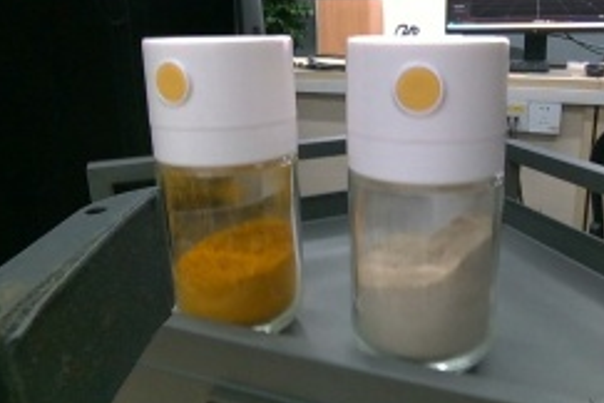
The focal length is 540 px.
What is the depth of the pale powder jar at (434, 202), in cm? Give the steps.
Actual size ≈ 6.2 cm
Opposite edges: (349, 202), (503, 202)
Size in pixels = 503 - 349 = 154 px
Depth = focal length × actual size / size in pixels = 540 × 6.2 / 154 = 21.7 cm
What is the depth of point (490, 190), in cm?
21.2
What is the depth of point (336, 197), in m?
0.41
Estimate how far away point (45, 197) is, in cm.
150.0
